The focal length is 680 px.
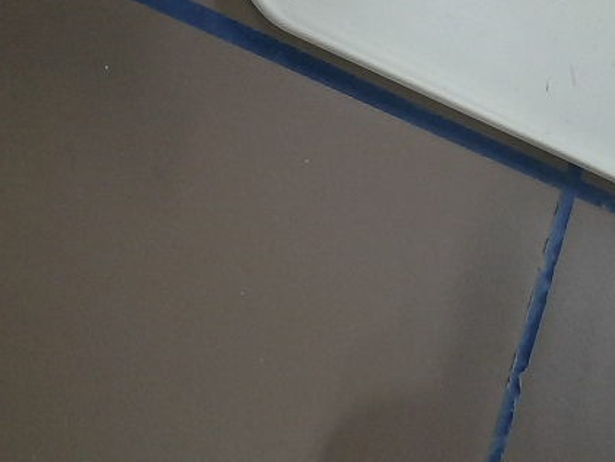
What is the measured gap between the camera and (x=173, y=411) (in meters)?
0.284

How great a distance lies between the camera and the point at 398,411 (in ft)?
1.049

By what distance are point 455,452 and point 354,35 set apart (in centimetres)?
20.5

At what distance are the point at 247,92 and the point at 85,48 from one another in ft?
0.214

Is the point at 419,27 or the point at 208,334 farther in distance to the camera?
the point at 419,27

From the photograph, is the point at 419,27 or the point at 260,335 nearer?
the point at 260,335

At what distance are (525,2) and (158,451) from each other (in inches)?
10.72

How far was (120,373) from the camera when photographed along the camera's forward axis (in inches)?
10.91

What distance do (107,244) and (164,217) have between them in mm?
25

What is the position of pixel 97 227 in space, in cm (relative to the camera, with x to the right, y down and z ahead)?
(-8.3, -0.1, 27.3)

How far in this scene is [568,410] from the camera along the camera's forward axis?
1.162ft

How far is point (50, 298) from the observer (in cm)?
26.8

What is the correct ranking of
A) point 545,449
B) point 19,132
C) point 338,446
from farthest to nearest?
point 545,449 → point 338,446 → point 19,132

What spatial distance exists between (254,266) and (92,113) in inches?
3.53

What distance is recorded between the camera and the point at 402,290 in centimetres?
31.9

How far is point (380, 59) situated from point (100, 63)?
121 mm

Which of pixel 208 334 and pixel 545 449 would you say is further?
pixel 545 449

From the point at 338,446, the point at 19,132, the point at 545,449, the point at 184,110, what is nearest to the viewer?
the point at 19,132

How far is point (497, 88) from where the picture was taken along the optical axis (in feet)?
1.090

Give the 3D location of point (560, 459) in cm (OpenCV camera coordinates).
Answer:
(13.5, 12.2, 35.3)

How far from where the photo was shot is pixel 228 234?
11.44 inches

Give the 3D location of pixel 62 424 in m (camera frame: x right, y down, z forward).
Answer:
(-0.096, 0.076, 0.270)

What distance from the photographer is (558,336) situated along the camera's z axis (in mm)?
351
